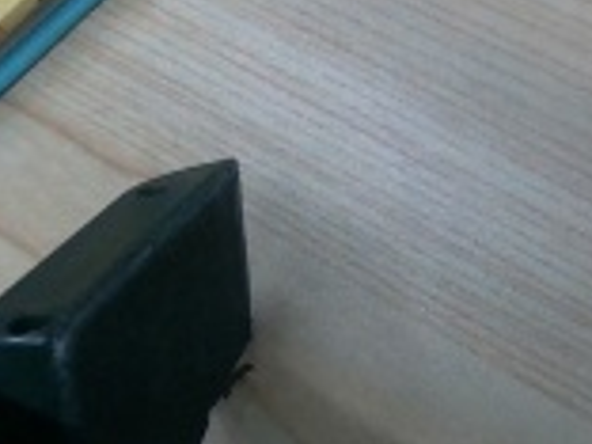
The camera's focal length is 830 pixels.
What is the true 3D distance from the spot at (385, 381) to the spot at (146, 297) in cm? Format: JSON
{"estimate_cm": 3.7}
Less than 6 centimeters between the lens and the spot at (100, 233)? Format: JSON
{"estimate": false}
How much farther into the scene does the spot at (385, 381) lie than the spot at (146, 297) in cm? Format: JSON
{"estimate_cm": 2.7}
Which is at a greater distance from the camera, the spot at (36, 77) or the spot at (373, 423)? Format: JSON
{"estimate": "spot at (36, 77)"}
